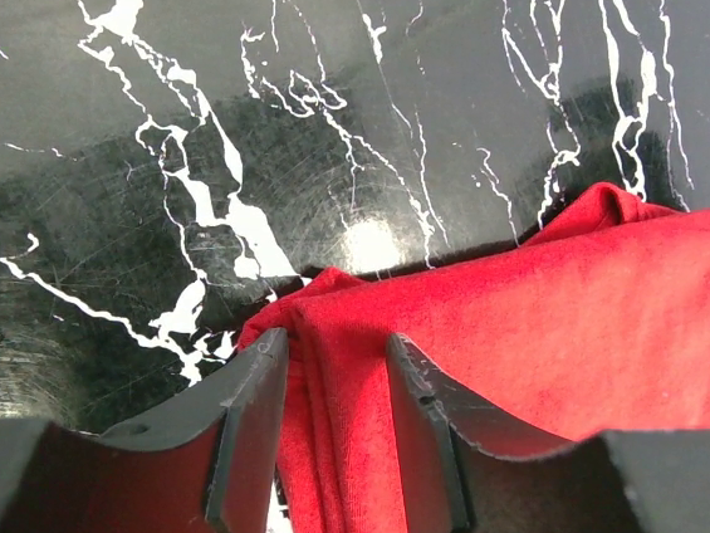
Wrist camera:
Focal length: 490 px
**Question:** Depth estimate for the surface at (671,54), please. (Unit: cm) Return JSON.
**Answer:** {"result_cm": 25.8}

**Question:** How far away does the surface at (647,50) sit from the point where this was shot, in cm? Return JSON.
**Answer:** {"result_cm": 24.8}

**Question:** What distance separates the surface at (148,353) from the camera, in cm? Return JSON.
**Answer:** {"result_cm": 14.0}

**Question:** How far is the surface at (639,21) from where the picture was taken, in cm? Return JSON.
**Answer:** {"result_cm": 24.4}

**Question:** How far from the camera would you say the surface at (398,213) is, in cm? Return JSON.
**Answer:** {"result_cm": 18.0}

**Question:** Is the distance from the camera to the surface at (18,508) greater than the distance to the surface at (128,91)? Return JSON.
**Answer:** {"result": false}

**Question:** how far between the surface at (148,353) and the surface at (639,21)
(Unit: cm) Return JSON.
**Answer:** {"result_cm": 26.7}

